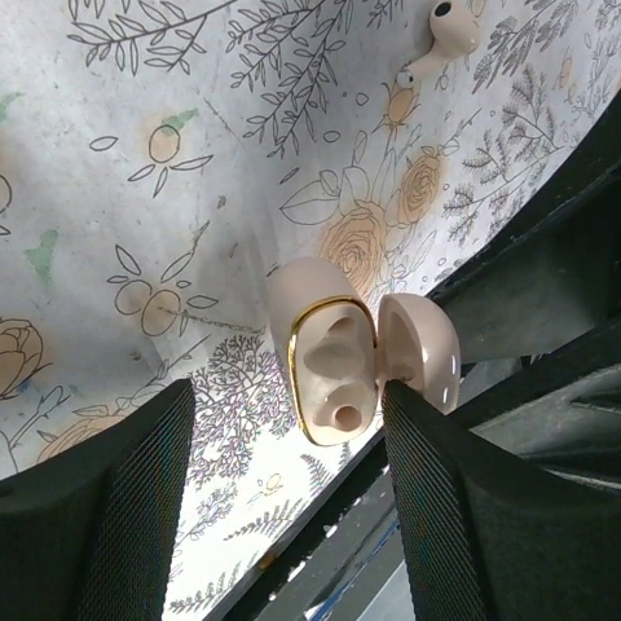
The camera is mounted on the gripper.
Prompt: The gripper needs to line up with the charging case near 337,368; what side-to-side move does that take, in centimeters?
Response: 1.2 cm right.

